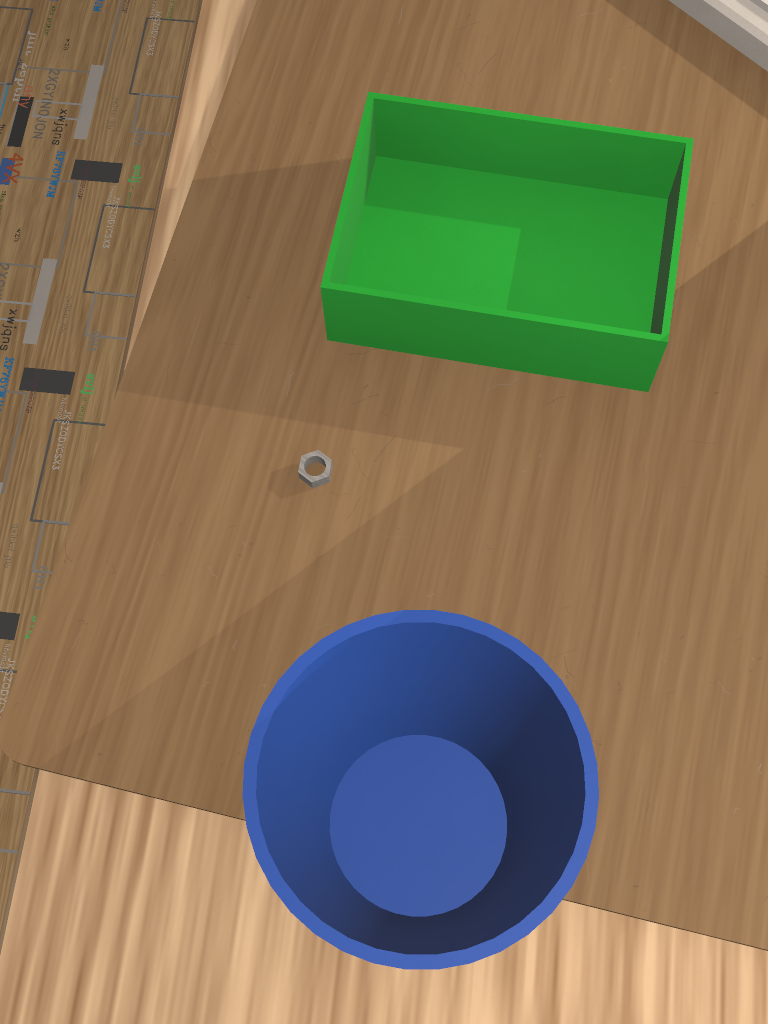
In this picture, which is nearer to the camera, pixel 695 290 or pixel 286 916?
pixel 286 916

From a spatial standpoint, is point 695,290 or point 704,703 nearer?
point 704,703

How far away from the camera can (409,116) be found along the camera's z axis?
0.403m

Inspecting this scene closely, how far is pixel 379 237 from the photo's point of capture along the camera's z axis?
1.357 ft

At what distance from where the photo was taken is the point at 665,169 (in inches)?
15.87

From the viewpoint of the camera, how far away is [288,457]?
38.8cm

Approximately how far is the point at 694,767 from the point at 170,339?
211mm

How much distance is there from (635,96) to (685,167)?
0.064m

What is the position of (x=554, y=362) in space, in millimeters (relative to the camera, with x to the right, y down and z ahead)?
(53, -47, 388)

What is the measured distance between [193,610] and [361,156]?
15.3cm

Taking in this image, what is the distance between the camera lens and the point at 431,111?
0.399 metres

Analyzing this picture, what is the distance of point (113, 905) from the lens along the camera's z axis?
0.343 metres

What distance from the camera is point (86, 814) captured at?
352mm

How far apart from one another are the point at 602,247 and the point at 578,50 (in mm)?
85

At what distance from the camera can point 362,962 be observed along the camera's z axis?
337mm

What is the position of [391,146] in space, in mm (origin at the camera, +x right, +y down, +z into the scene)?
(3, -124, 419)
